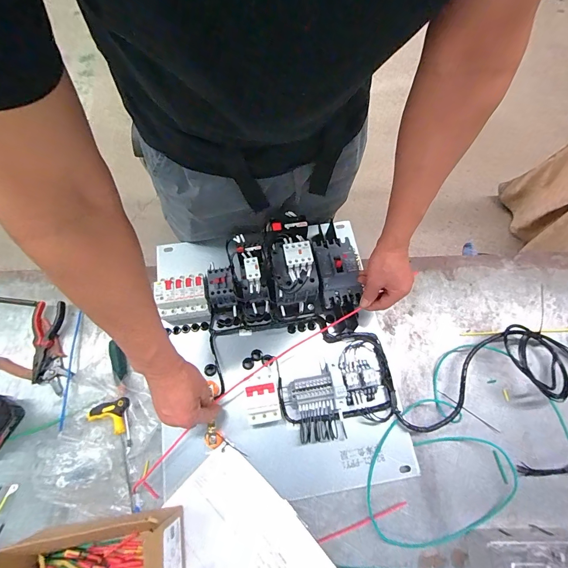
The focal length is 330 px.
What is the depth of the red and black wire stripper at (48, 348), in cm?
61.9
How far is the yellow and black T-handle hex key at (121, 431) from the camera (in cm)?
55.2
